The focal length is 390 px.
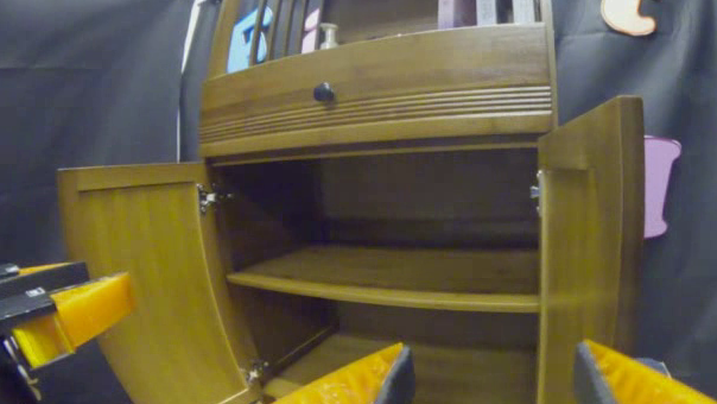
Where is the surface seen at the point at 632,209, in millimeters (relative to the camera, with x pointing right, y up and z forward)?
(97, -3, 110)

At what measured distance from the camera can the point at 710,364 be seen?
2.046ft

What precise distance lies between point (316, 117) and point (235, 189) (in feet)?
0.92

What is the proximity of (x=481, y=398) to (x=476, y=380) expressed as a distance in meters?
0.06

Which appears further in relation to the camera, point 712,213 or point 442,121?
point 712,213

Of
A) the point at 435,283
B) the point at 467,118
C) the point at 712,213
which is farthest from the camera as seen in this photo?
the point at 712,213

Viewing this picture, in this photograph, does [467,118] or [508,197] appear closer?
[467,118]

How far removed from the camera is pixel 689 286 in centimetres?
68.8

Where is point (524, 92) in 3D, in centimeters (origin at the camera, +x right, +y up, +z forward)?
(17.3, 13.9, 36.8)

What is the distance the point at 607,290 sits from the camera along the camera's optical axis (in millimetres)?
128

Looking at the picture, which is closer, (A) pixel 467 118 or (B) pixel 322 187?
(A) pixel 467 118

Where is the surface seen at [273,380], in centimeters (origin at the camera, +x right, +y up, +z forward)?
(-21.5, -41.5, 71.8)

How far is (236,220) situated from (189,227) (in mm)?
116

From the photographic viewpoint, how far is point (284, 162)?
0.84m

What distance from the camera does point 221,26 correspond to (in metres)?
0.62

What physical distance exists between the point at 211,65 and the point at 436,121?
1.516 feet

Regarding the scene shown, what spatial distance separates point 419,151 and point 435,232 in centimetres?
42.3

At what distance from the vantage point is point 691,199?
68.3 centimetres

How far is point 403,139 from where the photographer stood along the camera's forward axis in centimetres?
44.3

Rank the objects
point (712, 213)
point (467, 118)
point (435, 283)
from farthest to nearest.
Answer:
point (712, 213) → point (435, 283) → point (467, 118)

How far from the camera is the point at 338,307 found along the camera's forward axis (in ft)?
3.21

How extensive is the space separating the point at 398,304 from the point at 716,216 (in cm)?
87.5

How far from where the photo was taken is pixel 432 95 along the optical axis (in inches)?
16.63
